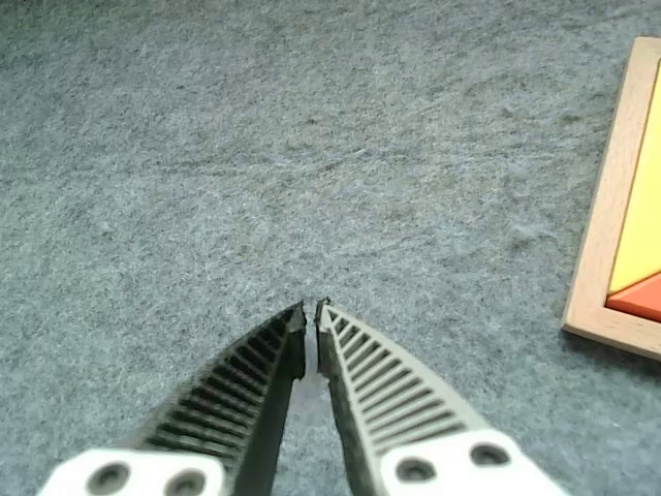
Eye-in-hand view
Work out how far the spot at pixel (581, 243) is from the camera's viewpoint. The spot at pixel (581, 243) is at a depth of 16.4 centimetres.
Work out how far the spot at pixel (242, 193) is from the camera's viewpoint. The spot at pixel (242, 193) is at a depth of 20.9 centimetres.
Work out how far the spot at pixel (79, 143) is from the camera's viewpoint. The spot at pixel (79, 143) is at a depth of 24.7 centimetres.
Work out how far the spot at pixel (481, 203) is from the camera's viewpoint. The spot at pixel (481, 203) is at a depth of 18.0 centimetres.
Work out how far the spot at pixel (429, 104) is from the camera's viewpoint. The spot at pixel (429, 104) is at a depth of 20.2 centimetres.
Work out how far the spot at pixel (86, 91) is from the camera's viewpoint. The spot at pixel (86, 91) is at a depth of 26.1 centimetres.
